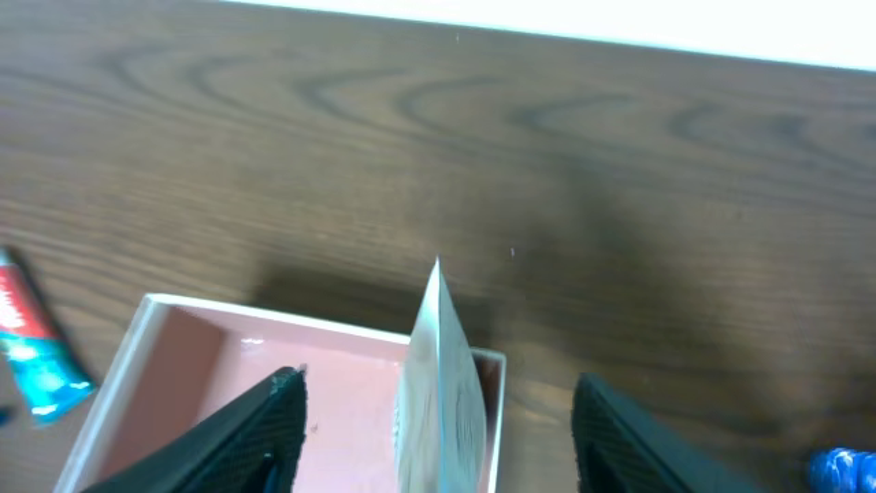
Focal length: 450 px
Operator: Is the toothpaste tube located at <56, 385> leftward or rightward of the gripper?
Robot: left
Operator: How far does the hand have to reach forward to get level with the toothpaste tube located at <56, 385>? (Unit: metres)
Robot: 0.153 m
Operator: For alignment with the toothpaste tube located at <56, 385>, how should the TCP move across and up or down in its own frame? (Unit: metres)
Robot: left: 0.252 m and down: 0.136 m
